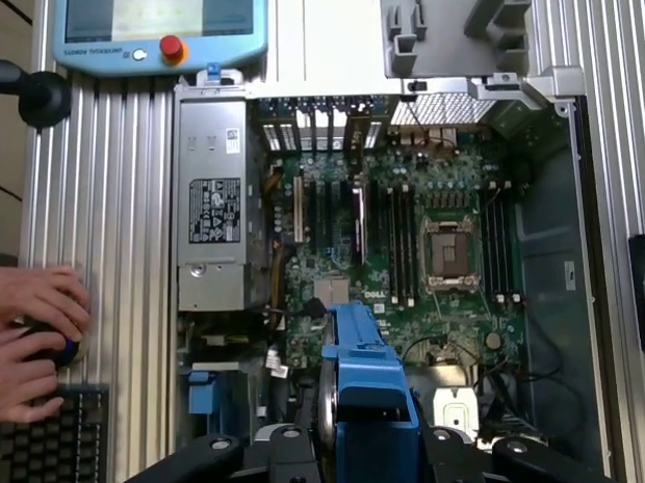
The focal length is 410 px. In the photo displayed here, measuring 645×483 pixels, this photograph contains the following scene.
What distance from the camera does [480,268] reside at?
0.540m

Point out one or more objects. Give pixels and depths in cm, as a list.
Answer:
- keyboard (50,443): 50.3 cm
- motherboard (405,249): 53.9 cm
- teach pendant (160,26): 56.5 cm

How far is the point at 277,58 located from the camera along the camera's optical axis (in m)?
0.591

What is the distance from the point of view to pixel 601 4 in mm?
603

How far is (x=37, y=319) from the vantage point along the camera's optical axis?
500 mm

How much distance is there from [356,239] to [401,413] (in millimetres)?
375

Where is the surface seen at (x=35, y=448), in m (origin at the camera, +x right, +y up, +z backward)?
(-0.358, -0.259, -0.503)

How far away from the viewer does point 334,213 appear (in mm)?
549

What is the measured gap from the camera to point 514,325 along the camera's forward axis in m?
0.532

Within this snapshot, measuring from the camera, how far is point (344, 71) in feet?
1.934

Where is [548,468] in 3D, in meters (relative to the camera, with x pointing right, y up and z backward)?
(0.047, -0.048, -0.085)

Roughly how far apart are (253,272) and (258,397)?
135 mm

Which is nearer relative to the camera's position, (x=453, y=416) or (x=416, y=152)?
(x=453, y=416)

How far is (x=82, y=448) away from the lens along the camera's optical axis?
0.503 metres

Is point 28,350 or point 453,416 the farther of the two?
point 28,350

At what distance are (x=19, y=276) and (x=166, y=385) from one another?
0.233 m

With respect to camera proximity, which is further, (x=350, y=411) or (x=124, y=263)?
(x=124, y=263)

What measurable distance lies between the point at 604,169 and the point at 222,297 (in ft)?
1.810
